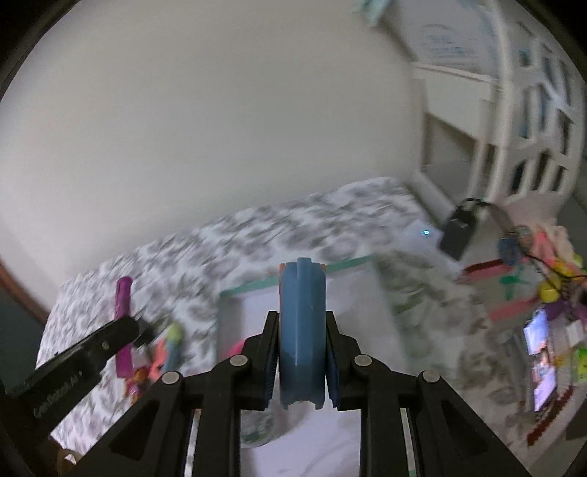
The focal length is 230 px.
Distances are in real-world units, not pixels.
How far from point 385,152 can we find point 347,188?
0.129 metres

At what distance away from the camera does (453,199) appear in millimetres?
541

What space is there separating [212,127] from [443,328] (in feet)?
1.733

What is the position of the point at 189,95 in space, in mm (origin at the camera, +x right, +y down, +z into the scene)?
(-212, -319, 319)

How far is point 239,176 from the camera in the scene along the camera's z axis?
0.461 meters

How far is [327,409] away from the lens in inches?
8.57

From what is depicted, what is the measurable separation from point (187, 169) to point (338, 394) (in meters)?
0.505

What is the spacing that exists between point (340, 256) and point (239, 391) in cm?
31.3

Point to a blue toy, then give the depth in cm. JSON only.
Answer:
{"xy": [302, 330], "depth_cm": 8.7}

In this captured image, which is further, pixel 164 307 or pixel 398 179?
pixel 398 179

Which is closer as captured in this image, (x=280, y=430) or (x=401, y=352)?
(x=280, y=430)

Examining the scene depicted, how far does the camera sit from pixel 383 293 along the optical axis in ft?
0.908

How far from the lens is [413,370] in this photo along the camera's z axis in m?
0.224

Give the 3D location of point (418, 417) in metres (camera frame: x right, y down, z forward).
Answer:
(0.040, 0.053, 0.054)

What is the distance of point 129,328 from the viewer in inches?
4.57

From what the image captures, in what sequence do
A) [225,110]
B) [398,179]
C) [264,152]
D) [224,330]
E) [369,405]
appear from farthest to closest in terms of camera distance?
[398,179], [264,152], [225,110], [224,330], [369,405]

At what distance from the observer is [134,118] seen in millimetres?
316

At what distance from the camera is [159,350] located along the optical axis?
0.288 m
